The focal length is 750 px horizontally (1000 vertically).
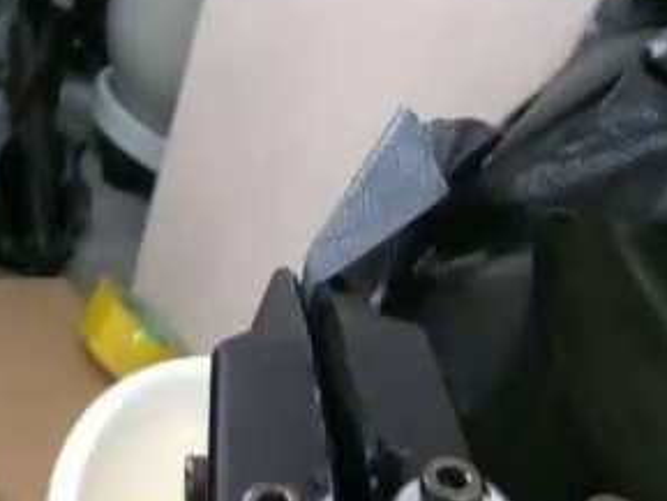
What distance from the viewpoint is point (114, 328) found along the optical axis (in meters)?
0.720

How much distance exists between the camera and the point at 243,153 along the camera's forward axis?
769 mm

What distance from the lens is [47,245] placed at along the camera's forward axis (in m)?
0.938

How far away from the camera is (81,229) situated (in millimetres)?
1058

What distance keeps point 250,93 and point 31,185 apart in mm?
352

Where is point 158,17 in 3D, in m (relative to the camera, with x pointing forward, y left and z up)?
(1.155, 0.274, 0.271)

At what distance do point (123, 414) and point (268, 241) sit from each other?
434 mm

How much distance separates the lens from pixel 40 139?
3.123ft

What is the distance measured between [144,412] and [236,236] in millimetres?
445

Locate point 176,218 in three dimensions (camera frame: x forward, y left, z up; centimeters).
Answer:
(83.8, 17.9, 2.8)

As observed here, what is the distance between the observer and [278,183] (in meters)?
0.737

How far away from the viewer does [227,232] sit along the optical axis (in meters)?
0.783

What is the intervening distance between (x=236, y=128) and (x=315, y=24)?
122 mm

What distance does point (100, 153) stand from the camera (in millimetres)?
1281

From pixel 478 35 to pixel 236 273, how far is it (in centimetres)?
30.3

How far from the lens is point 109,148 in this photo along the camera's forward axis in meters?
1.254

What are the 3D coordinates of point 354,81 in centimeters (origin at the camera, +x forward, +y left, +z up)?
(68.0, -1.6, 11.1)
